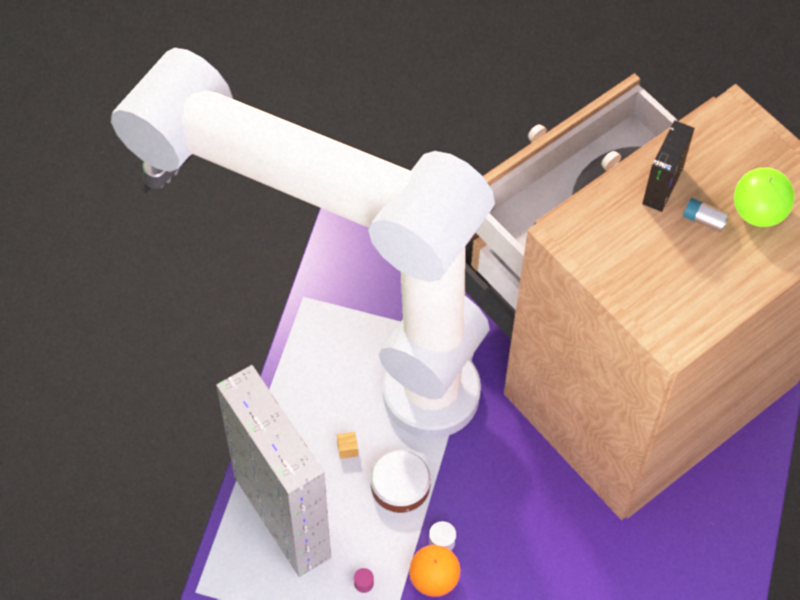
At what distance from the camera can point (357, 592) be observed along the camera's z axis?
7.273ft

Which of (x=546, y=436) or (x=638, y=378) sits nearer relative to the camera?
(x=638, y=378)

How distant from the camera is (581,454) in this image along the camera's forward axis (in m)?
2.256

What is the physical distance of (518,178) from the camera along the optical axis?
2178 mm

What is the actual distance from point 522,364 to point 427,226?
41.4cm

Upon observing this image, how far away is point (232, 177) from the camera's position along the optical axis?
3367 millimetres

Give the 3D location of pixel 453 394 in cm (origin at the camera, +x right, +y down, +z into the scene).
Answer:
(7.6, 13.5, 230.5)

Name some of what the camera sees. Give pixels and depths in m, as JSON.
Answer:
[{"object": "can", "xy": [400, 481], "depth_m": 2.262}, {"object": "battery", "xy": [706, 215], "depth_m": 1.966}]

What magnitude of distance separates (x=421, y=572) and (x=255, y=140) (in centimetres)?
62.6

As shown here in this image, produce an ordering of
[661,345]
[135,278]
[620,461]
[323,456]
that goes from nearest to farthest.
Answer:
[661,345]
[620,461]
[323,456]
[135,278]

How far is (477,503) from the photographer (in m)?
2.284

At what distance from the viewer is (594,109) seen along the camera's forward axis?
2203 millimetres

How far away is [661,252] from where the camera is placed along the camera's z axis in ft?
6.452

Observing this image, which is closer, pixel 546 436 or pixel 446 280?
pixel 446 280

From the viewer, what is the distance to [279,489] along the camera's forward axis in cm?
201.1

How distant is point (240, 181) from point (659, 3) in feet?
3.395

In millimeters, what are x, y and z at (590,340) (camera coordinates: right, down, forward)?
(238, 51, 2014)

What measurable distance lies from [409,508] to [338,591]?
15.3cm
